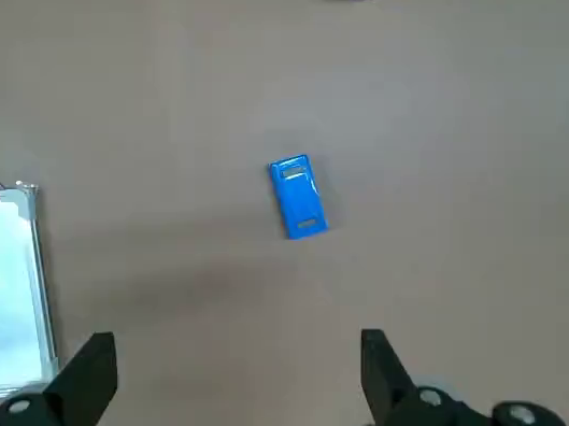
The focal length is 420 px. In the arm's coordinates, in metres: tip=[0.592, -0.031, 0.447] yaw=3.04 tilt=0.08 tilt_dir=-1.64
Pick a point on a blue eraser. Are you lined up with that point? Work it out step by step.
Blue eraser: at (297, 196)
Spot straight below the gripper: (261, 214)
Error right in the picture ≈ 0.049 m
Error up in the picture ≈ 0.028 m
Picture right, in the arm's axes = (cos(yaw), sin(yaw)) = (cos(3.04), sin(3.04)) = (-0.995, 0.101)
Picture up, in the arm's axes = (-sin(yaw), cos(yaw)) = (-0.101, -0.995)
Move = error right · picture right + error up · picture up = 0.049 · (-0.995, 0.101) + 0.028 · (-0.101, -0.995) = (-0.052, -0.023) m
Goal = tip + move = (0.592, -0.031) + (-0.052, -0.023) = (0.540, -0.054) m
Length of the move = √((-0.052)² + (-0.023)²) = 0.057 m
Lined up (within 0.02 m)? 0.057 ≥ 0.02, so no
